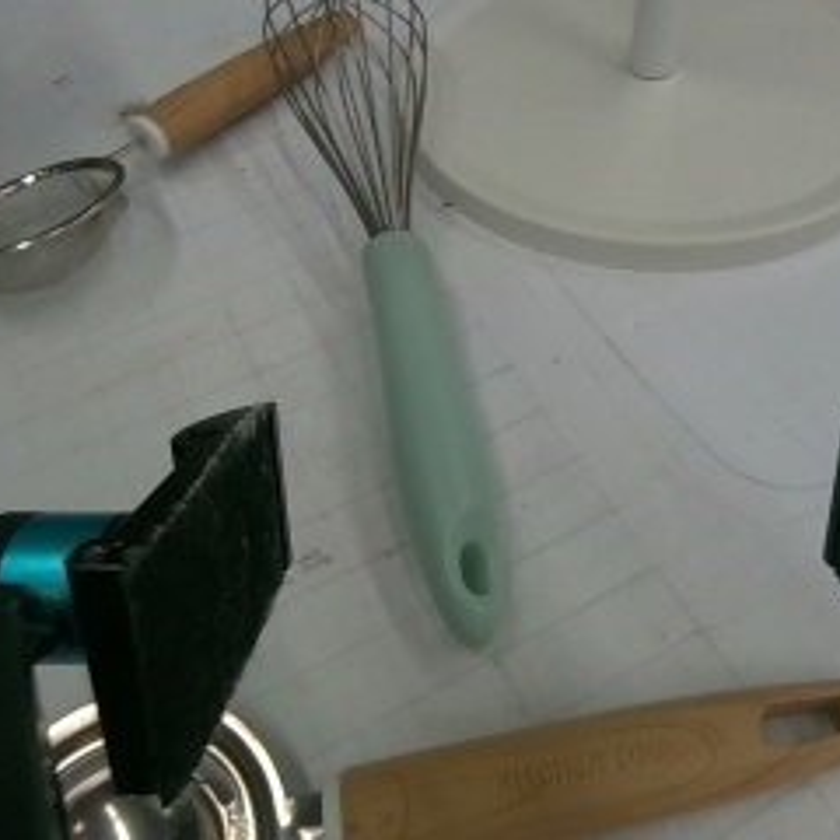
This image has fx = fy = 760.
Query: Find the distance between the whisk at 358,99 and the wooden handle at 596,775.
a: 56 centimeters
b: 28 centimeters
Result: b: 28 centimeters
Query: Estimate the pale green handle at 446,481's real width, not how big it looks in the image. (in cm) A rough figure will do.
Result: 2 centimeters
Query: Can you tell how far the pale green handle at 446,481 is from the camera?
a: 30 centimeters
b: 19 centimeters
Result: b: 19 centimeters
